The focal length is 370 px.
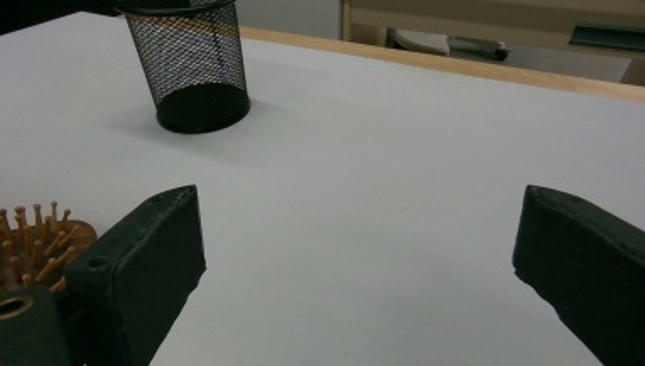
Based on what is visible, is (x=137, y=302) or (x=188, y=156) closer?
(x=137, y=302)

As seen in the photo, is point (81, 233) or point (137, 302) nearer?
point (137, 302)

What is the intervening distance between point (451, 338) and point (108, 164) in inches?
10.10

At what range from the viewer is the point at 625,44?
3.622 feet

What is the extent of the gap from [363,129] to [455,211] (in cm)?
11.0

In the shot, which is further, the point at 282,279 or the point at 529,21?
the point at 529,21

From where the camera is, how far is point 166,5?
294 millimetres

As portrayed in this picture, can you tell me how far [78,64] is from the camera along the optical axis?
1.374 feet

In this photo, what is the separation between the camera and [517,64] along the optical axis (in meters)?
1.83

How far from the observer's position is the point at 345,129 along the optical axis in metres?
0.31

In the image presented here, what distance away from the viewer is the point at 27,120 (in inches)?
12.78

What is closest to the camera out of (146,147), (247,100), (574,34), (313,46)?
(146,147)

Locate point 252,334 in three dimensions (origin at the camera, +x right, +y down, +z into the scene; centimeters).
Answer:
(-3.2, 7.0, 17.0)

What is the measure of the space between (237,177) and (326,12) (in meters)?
1.34

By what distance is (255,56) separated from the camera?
0.43 m

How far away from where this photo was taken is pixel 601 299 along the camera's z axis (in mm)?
71

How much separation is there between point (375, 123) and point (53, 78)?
351mm

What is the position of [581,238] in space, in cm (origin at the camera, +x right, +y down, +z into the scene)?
(5.4, 1.2, 7.6)

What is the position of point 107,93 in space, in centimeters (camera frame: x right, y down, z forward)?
(-21.4, -8.9, 36.3)

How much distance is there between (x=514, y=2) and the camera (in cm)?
116.4

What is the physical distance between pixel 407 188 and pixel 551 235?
0.16m

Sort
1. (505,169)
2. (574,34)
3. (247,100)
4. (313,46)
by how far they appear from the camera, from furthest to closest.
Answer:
(574,34) → (313,46) → (247,100) → (505,169)

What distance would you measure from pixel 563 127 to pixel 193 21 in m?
0.30
